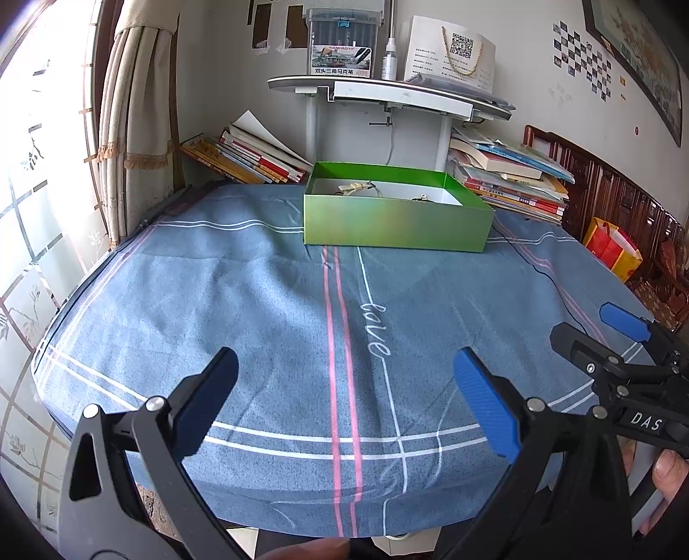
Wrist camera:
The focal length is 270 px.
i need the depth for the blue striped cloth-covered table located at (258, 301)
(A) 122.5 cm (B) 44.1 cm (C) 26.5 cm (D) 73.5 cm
C

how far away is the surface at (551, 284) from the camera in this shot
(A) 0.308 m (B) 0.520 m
A

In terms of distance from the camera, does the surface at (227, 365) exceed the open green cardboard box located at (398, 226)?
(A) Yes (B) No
B

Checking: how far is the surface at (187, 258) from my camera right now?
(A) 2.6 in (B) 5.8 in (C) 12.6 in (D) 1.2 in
C

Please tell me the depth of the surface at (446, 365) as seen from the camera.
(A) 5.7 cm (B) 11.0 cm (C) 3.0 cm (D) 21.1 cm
D

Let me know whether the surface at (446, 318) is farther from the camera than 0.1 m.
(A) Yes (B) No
A

